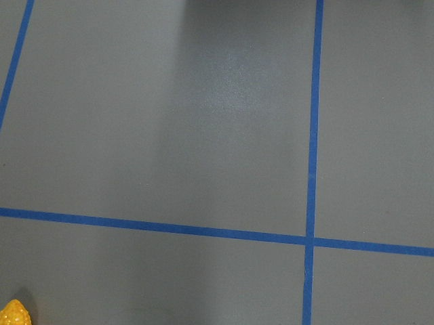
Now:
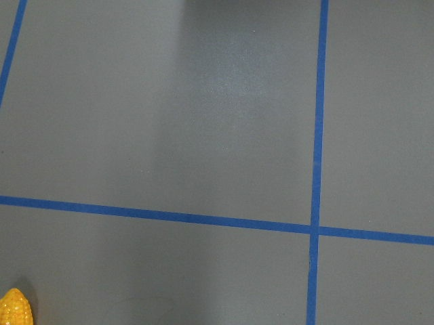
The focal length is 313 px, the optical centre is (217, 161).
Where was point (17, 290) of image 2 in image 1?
[17, 301]
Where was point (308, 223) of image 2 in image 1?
[304, 235]
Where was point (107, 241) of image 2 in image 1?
[106, 252]
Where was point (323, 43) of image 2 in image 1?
[318, 59]
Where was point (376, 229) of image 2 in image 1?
[369, 240]
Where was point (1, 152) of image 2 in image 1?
[3, 164]
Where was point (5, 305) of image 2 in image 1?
[5, 317]
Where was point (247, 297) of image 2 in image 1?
[243, 308]
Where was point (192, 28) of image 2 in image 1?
[190, 44]
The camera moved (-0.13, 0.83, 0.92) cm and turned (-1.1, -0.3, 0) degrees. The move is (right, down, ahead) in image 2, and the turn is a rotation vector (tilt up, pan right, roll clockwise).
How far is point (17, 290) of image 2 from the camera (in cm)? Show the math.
In image 1: (17, 301)
Lens distortion: small
Corrected for the turn = (17, 301) rotated by (1.1, 0.3, 0) degrees = (21, 293)
Shift in x = 21 - 17 = 4 px, too small to triangulate
Depth: about 33.5 cm
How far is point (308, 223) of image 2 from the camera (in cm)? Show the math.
In image 1: (304, 235)
Lens distortion: small
Corrected for the turn = (304, 235) rotated by (1.1, 0.3, 0) degrees = (305, 229)
Shift in y = 229 - 223 = 6 px, too small to triangulate
Depth: about 36.7 cm
